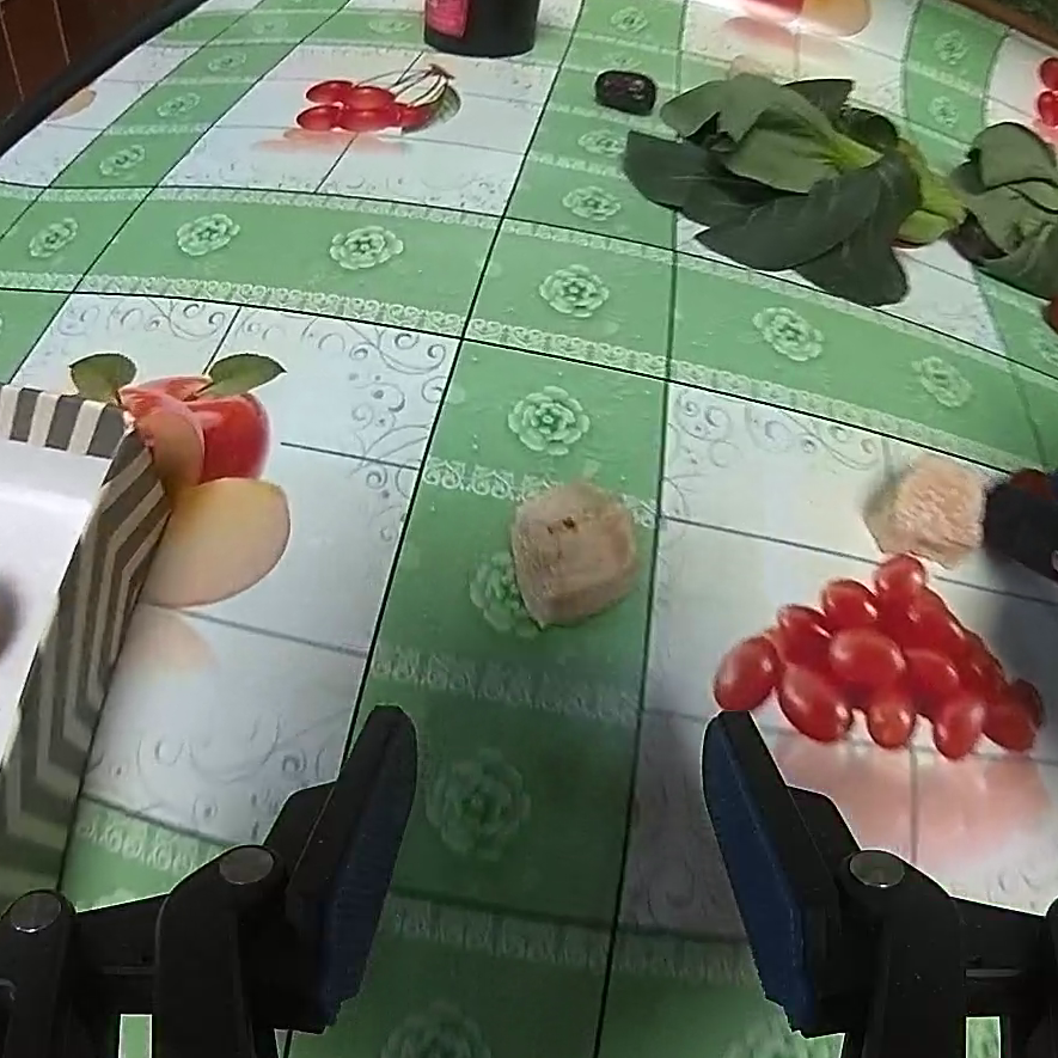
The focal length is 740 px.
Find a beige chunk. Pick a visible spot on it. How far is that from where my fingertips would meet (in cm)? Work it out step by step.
Where the fingertips would meet: pixel (555, 746), depth ≈ 13.1 cm
Beige chunk: pixel (575, 546), depth ≈ 14.6 cm
Ahead = object depth − fingertip depth = 14.6 − 13.1 = 1.5 cm
Right of the fingertips ≈ 0.4 cm
Down from the fingertips ≈ -3.6 cm
Distance = √(ahead² + right² + down²) = √(1.5² + 0.4² + (-3.6)²) = 3.9 cm
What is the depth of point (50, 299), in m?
0.19
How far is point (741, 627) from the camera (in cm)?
16.7
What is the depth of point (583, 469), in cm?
18.3
